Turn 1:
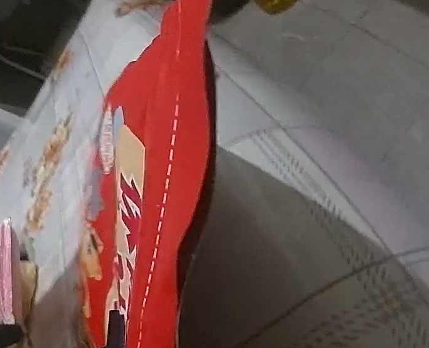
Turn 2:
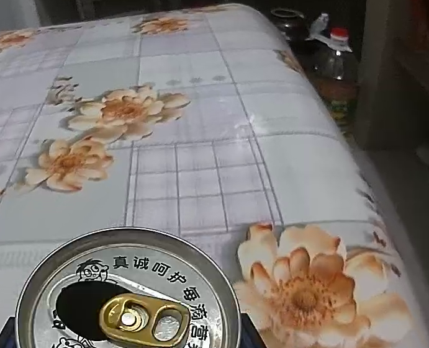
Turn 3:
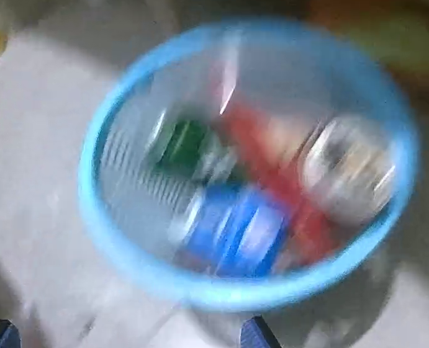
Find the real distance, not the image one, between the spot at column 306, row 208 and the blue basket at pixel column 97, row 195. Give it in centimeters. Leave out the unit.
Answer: 15
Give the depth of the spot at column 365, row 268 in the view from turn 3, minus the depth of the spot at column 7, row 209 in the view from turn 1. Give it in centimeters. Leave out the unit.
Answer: -10
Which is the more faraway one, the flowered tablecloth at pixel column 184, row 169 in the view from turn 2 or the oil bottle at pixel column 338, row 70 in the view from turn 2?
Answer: oil bottle
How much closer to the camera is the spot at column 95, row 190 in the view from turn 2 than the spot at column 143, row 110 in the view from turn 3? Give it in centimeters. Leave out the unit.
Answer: 9
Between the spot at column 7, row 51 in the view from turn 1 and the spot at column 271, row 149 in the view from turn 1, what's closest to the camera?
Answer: spot at column 271, row 149 in the view from turn 1
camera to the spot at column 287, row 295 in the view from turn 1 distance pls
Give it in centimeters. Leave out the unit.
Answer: 14
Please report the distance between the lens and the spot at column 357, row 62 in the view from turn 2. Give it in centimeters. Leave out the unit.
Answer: 98
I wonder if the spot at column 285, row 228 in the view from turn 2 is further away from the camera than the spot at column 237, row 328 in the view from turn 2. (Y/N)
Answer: Y
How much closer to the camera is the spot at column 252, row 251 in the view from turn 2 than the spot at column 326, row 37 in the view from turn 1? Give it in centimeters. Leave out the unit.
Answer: 64
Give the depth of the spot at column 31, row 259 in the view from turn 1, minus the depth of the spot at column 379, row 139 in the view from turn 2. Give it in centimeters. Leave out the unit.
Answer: -71
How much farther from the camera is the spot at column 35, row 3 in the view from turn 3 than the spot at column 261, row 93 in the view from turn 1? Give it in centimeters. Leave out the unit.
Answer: 65
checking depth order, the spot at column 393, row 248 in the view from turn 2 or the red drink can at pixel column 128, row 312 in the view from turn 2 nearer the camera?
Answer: red drink can at pixel column 128, row 312 in the view from turn 2
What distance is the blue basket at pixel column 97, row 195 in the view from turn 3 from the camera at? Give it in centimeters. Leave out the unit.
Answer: 28
